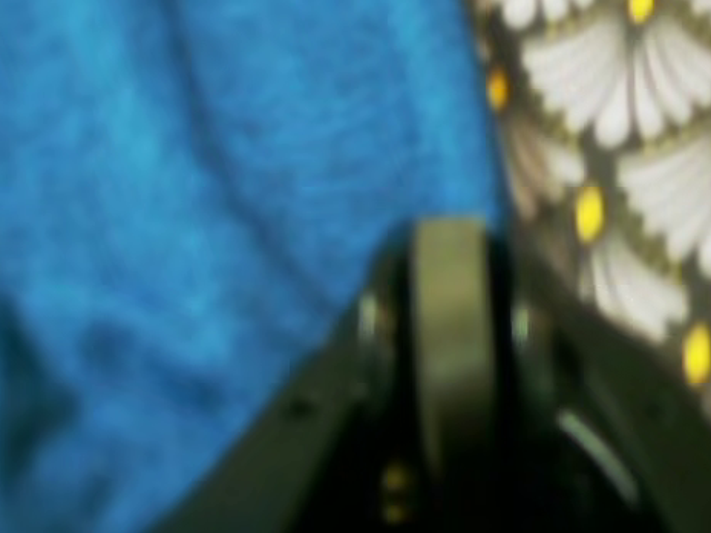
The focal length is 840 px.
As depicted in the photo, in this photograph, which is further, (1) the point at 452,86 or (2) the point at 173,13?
(2) the point at 173,13

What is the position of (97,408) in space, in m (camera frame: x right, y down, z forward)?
(-0.037, 0.021, 0.129)

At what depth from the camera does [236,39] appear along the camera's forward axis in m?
0.151

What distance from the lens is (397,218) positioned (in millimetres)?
130

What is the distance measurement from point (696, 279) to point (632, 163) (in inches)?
0.81

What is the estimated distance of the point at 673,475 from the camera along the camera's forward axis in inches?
2.73

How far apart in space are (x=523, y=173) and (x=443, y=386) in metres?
0.048

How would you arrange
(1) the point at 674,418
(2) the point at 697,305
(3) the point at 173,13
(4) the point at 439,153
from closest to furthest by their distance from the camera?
(1) the point at 674,418, (2) the point at 697,305, (4) the point at 439,153, (3) the point at 173,13

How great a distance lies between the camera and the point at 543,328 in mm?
94

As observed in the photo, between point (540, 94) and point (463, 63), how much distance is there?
1.3 centimetres

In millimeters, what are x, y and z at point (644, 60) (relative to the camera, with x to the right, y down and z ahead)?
(44, -32, 127)

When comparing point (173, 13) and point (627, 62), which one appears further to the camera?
point (173, 13)

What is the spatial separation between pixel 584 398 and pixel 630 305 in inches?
1.39

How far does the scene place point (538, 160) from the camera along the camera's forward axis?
12.8 cm

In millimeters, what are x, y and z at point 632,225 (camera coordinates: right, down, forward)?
(40, -6, 118)

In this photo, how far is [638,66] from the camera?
0.126 meters

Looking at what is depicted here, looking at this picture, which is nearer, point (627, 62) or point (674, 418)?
point (674, 418)

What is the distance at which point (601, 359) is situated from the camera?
0.087 meters

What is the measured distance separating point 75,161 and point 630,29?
9.2cm

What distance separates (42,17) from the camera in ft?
0.531

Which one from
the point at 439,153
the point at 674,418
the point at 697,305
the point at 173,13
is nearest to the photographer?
the point at 674,418

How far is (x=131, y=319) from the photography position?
0.439 ft

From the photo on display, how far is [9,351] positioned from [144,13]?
6.2 centimetres
